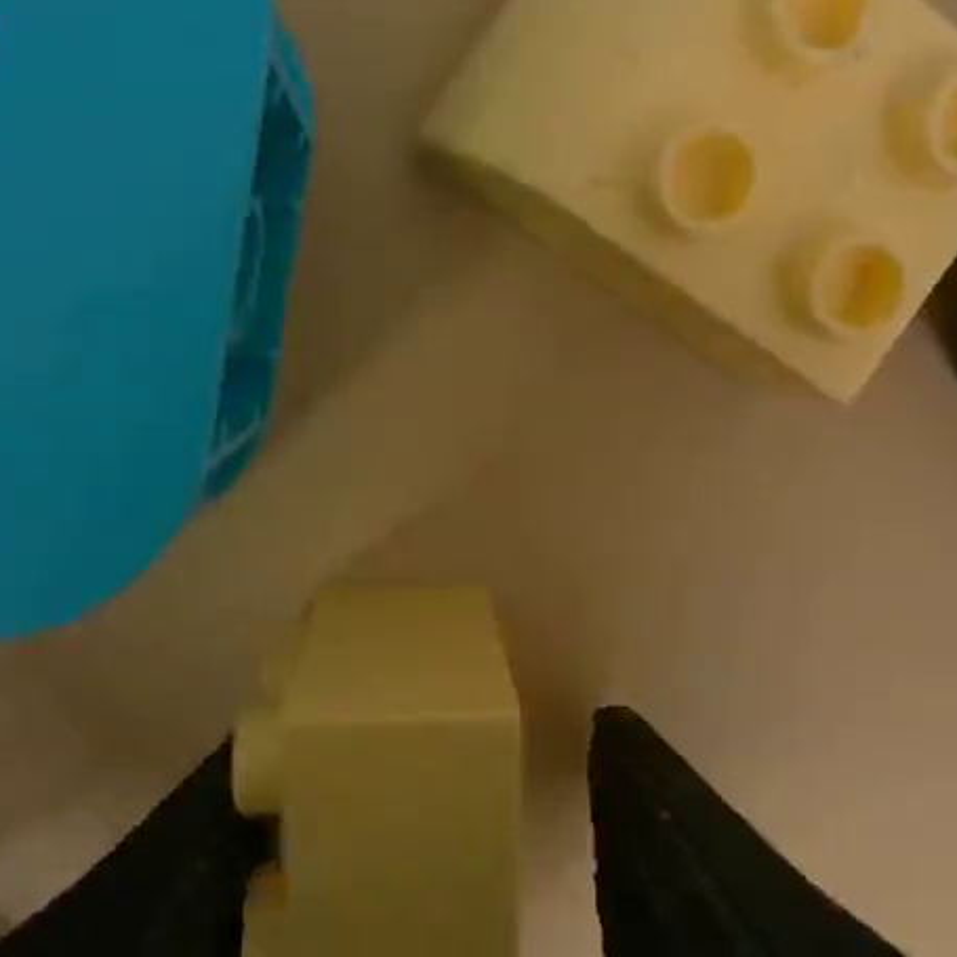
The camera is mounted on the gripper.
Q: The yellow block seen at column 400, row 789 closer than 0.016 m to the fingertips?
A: no
